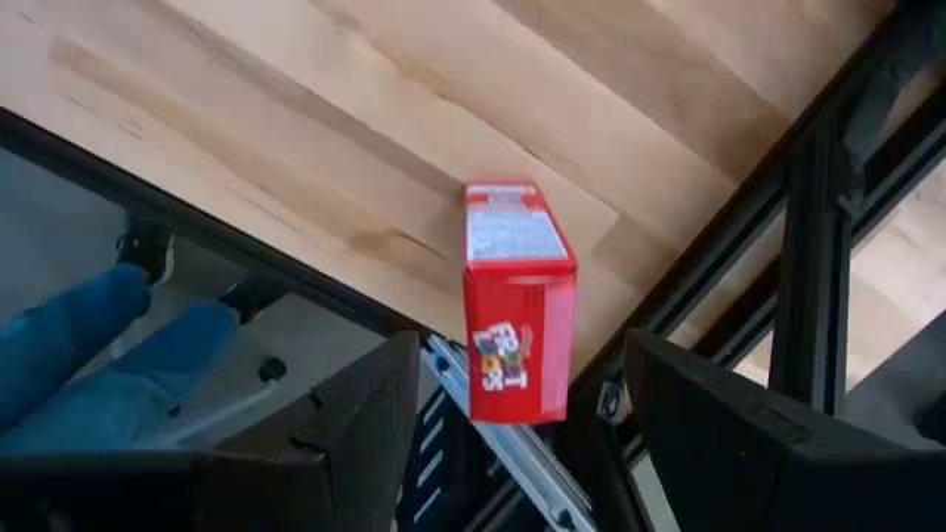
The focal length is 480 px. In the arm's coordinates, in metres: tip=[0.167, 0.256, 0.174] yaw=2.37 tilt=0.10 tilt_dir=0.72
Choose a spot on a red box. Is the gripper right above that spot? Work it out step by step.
Red box: pixel (521, 272)
Spot straight below the gripper: (503, 155)
Gap right in the image ≈ 0.003 m
Gap up in the image ≈ -0.015 m
Image right, in the arm's axes = (cos(yaw), sin(yaw)) = (cos(2.37), sin(2.37)) = (-0.717, 0.697)
Image up, in the arm's axes = (-sin(yaw), cos(yaw)) = (-0.697, -0.717)
Move = gap right * image right + gap up * image up = 0.003 * (-0.717, 0.697) + (-0.015) * (-0.697, -0.717) = (0.008, 0.013) m
Goal = tip + move = (0.167, 0.256) + (0.008, 0.013) = (0.175, 0.269) m
Distance to move = sqrt(0.008^2 + 0.013^2) = 0.015 m
Lined up (within 0.02 m)? 0.015 < 0.02, so yes
